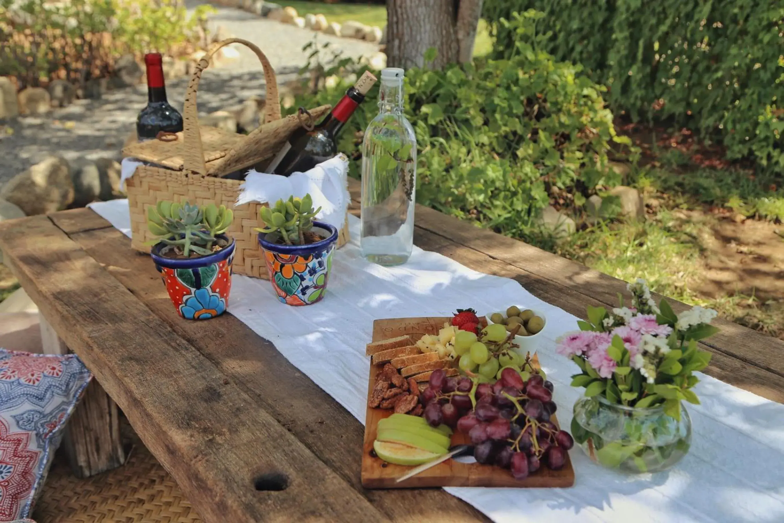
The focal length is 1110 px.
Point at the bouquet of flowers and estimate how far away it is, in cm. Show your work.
Location: (637, 381)
Endpoints: (622, 469), (644, 281)
Span in pixels = sqrt((644 - 622)^2 + (469 - 281)^2) = 189 px
True span ≈ 20.9 cm
Depth = focal length * true span / span in pixels = 1110 * 20.9 / 189 = 122.7 cm
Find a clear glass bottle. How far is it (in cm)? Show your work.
Location: (388, 177)
Endpoints: (386, 263), (391, 67)
Span in pixels = sqrt((391 - 386)^2 + (263 - 67)^2) = 196 px
True span ≈ 30.9 cm
Depth = focal length * true span / span in pixels = 1110 * 30.9 / 196 = 175.0 cm
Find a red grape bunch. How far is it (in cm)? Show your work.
Location: (502, 419)
Endpoints: (428, 387), (569, 448)
Span in pixels = sqrt((569 - 428)^2 + (448 - 387)^2) = 154 px
True span ≈ 17.2 cm
Depth = focal length * true span / span in pixels = 1110 * 17.2 / 154 = 124.0 cm
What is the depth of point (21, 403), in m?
1.698
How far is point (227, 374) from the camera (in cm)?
145.4
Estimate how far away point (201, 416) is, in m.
1.361
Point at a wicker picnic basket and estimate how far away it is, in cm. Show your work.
Location: (209, 163)
Endpoints: (141, 250), (275, 78)
Span in pixels = sqrt((275 - 141)^2 + (250 - 78)^2) = 218 px
True span ≈ 34.4 cm
Depth = focal length * true span / span in pixels = 1110 * 34.4 / 218 = 175.2 cm
